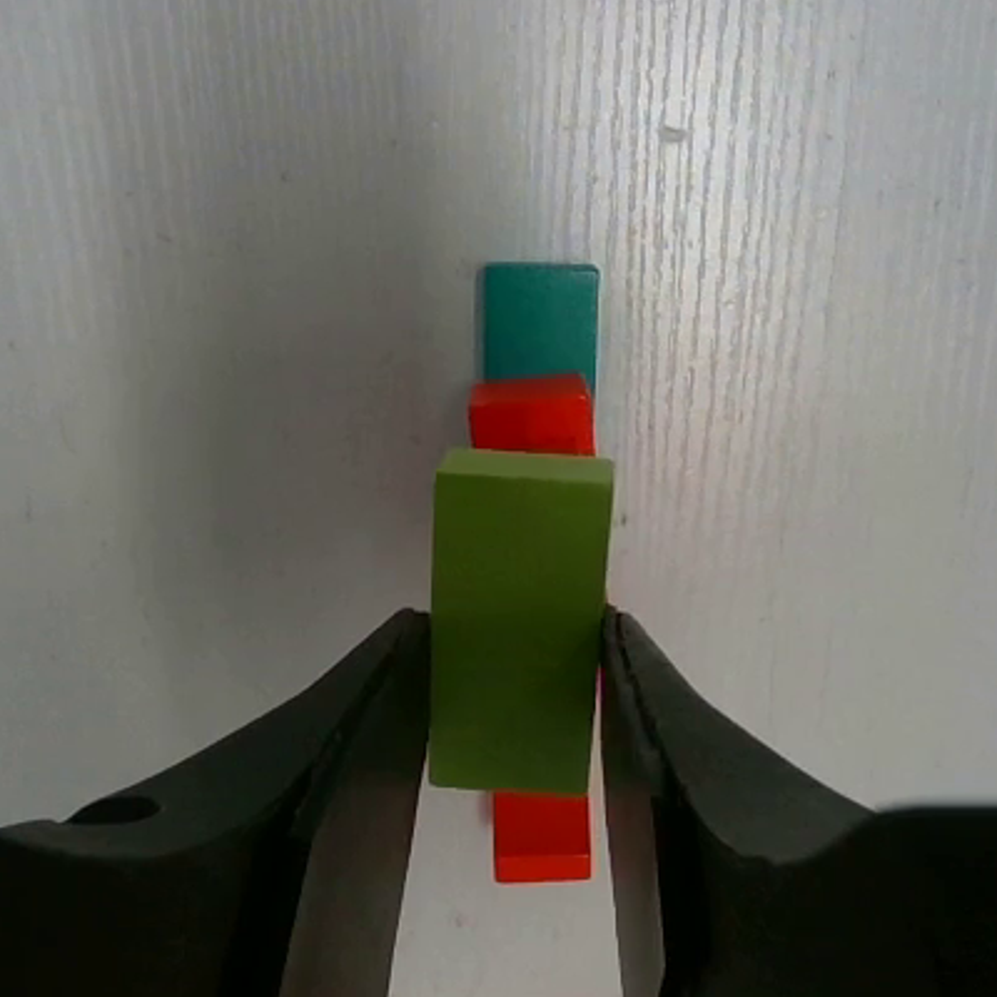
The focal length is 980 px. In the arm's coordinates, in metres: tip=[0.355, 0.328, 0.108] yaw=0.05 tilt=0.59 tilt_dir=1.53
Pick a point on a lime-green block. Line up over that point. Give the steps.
Lime-green block: pixel (519, 619)
Where the gripper would land: (515, 631)
Error right in the image: about 0.000 m
Error up in the image: about 0.004 m
Image right, in the arm's axes = (cos(yaw), sin(yaw)) = (cos(0.05), sin(0.05)) = (0.999, 0.050)
Image up, in the arm's axes = (-sin(yaw), cos(yaw)) = (-0.050, 0.999)
Move = error right * image right + error up * image up = 0.000 * (0.999, 0.050) + 0.004 * (-0.050, 0.999) = (0.000, 0.004) m
Goal = tip + move = (0.355, 0.328) + (0.000, 0.004) = (0.355, 0.332) m
Distance to move = sqrt(0.000^2 + 0.004^2) = 0.004 m
Lined up before the move (within 0.02 m)? 0.004 < 0.02, so yes
